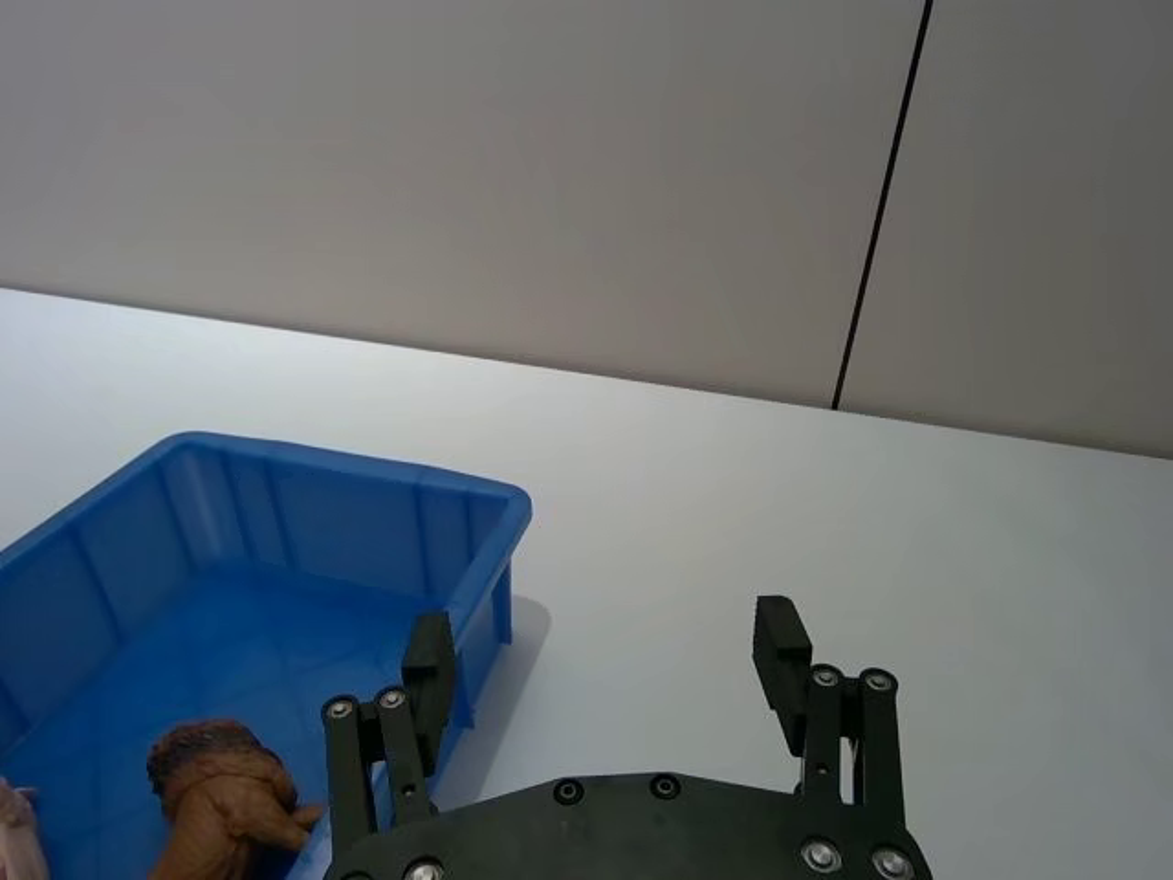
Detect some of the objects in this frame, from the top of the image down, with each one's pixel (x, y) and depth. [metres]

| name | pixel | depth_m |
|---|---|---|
| blue plastic bin | [257, 583] | 0.351 |
| brown roasted meat | [224, 796] | 0.226 |

